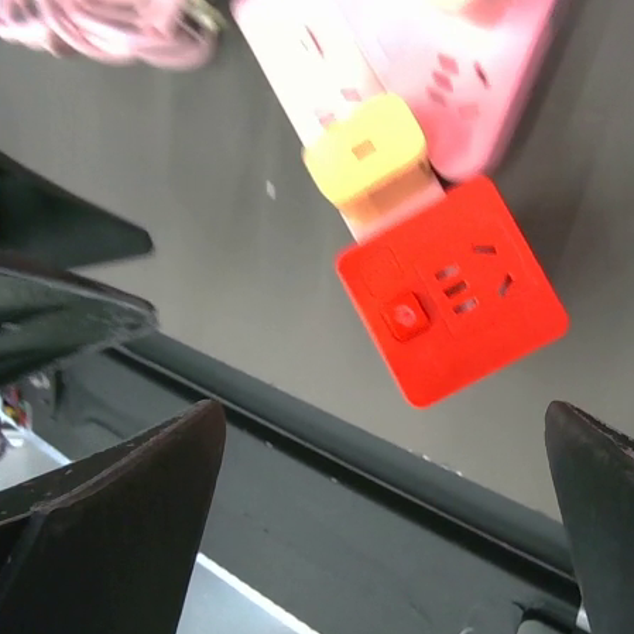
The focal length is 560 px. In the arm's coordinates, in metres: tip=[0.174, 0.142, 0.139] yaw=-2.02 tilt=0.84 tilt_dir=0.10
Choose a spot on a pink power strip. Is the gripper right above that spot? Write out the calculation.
Pink power strip: at (458, 54)
Going straight down, the gripper lands at: (441, 382)
Offset right in the picture ≈ -0.020 m, ignoring height (the point only appears right of the landing spot because of the viewpoint)
Offset up in the picture ≈ 0.117 m
Picture right, in the arm's axes = (cos(yaw), sin(yaw)) = (cos(-2.02), sin(-2.02)) = (-0.434, -0.901)
Picture up, in the arm's axes = (-sin(yaw), cos(yaw)) = (0.901, -0.434)
Move = offset right × picture right + offset up × picture up = -0.020 × (-0.434, -0.901) + 0.117 × (0.901, -0.434) = (0.114, -0.033) m
Target = tip + move = (0.174, 0.142) + (0.114, -0.033) = (0.288, 0.109) m
Length of the move = √(0.114² + (-0.033)²) = 0.119 m
Lined up (within 0.02 m)? 0.119 ≥ 0.02, so no
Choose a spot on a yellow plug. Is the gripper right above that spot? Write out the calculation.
Yellow plug: at (370, 148)
Going straight down, the gripper lands at: (441, 382)
Offset right in the picture ≈ -0.039 m
Offset up in the picture ≈ 0.078 m
Picture right, in the arm's axes = (cos(yaw), sin(yaw)) = (cos(-2.02), sin(-2.02)) = (-0.434, -0.901)
Picture up, in the arm's axes = (-sin(yaw), cos(yaw)) = (0.901, -0.434)
Move = offset right × picture right + offset up × picture up = -0.039 × (-0.434, -0.901) + 0.078 × (0.901, -0.434) = (0.087, 0.001) m
Target = tip + move = (0.174, 0.142) + (0.087, 0.001) = (0.261, 0.143) m
Length of the move = √(0.087² + 0.001²) = 0.087 m
Lined up (within 0.02 m)? 0.087 ≥ 0.02, so no
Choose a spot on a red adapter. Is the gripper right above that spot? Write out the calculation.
Red adapter: at (455, 298)
Going straight down, the gripper lands at: (441, 382)
Offset right in the picture ≈ 0.002 m
Offset up in the picture ≈ 0.026 m
Picture right, in the arm's axes = (cos(yaw), sin(yaw)) = (cos(-2.02), sin(-2.02)) = (-0.434, -0.901)
Picture up, in the arm's axes = (-sin(yaw), cos(yaw)) = (0.901, -0.434)
Move = offset right × picture right + offset up × picture up = 0.002 × (-0.434, -0.901) + 0.026 × (0.901, -0.434) = (0.023, -0.013) m
Target = tip + move = (0.174, 0.142) + (0.023, -0.013) = (0.197, 0.129) m
Length of the move = √(0.023² + (-0.013)²) = 0.026 m
Lined up (within 0.02 m)? 0.026 ≥ 0.02, so no
